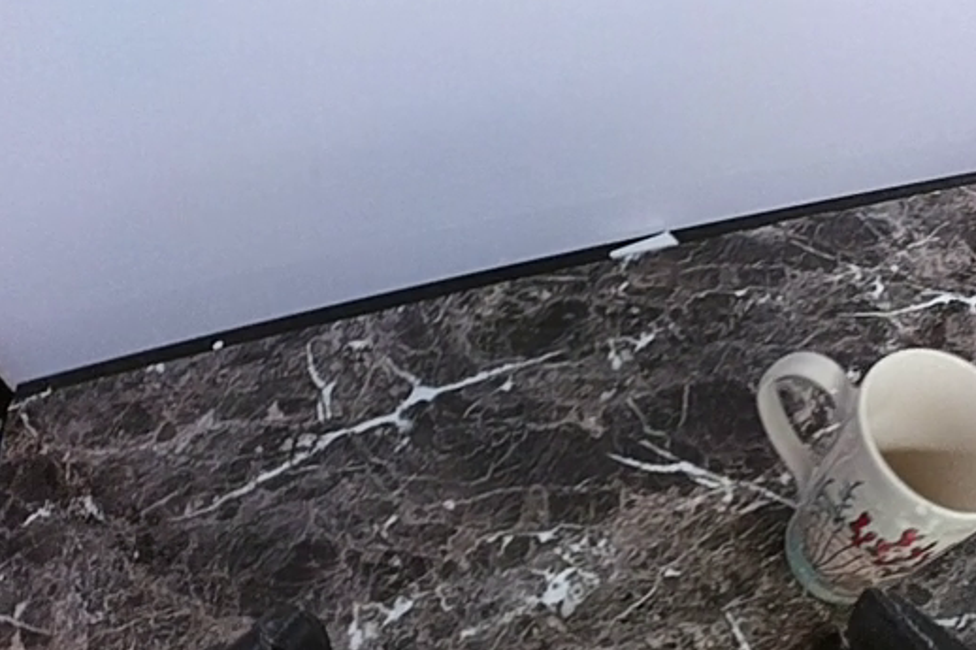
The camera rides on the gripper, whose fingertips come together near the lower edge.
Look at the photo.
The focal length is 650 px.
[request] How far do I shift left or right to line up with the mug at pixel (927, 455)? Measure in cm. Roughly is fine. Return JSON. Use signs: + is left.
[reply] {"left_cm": -19}
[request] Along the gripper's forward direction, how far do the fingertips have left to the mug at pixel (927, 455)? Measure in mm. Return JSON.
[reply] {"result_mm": 185}
